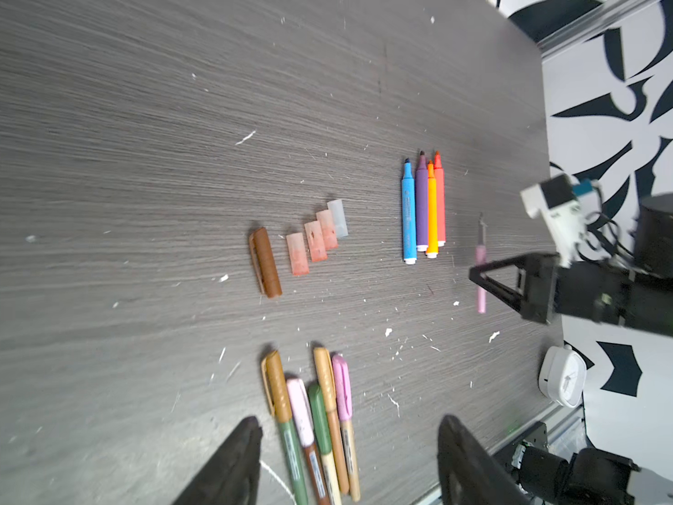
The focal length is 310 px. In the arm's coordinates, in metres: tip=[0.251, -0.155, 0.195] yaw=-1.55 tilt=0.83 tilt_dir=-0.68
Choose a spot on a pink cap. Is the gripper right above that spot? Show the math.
Pink cap: pixel (340, 367)
Spot straight below the gripper: (208, 357)
Gap right in the picture ~ 0.120 m
Gap up in the picture ~ -0.018 m
Picture right, in the arm's axes = (cos(yaw), sin(yaw)) = (cos(-1.55), sin(-1.55)) = (0.021, -1.000)
Picture up, in the arm's axes = (-sin(yaw), cos(yaw)) = (1.000, 0.021)
Move = gap right * picture right + gap up * picture up = 0.120 * (0.021, -1.000) + (-0.018) * (1.000, 0.021) = (-0.015, -0.120) m
New position = tip + move = (0.251, -0.155) + (-0.015, -0.120) = (0.236, -0.275) m
Distance to move = sqrt((-0.015)**2 + (-0.120)**2) = 0.121 m
Lined up (within 0.02 m)? 0.121 >= 0.02, so no
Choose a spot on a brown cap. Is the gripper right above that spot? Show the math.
Brown cap: pixel (270, 365)
Spot straight below the gripper: (208, 357)
Gap right in the picture ~ 0.048 m
Gap up in the picture ~ -0.009 m
Picture right, in the arm's axes = (cos(yaw), sin(yaw)) = (cos(-1.55), sin(-1.55)) = (0.021, -1.000)
Picture up, in the arm's axes = (-sin(yaw), cos(yaw)) = (1.000, 0.021)
Move = gap right * picture right + gap up * picture up = 0.048 * (0.021, -1.000) + (-0.009) * (1.000, 0.021) = (-0.008, -0.048) m
New position = tip + move = (0.251, -0.155) + (-0.008, -0.048) = (0.243, -0.203) m
Distance to move = sqrt((-0.008)**2 + (-0.048)**2) = 0.049 m
Lined up (within 0.02 m)? 0.049 >= 0.02, so no
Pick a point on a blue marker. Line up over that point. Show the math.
Blue marker: pixel (410, 251)
Spot straight below the gripper: (208, 357)
Gap right in the picture ~ 0.220 m
Gap up in the picture ~ 0.098 m
Picture right, in the arm's axes = (cos(yaw), sin(yaw)) = (cos(-1.55), sin(-1.55)) = (0.021, -1.000)
Picture up, in the arm's axes = (-sin(yaw), cos(yaw)) = (1.000, 0.021)
Move = gap right * picture right + gap up * picture up = 0.220 * (0.021, -1.000) + 0.098 * (1.000, 0.021) = (0.103, -0.218) m
New position = tip + move = (0.251, -0.155) + (0.103, -0.218) = (0.354, -0.373) m
Distance to move = sqrt(0.103**2 + (-0.218)**2) = 0.241 m
Lined up already (within 0.02 m)? 0.241 >= 0.02, so no
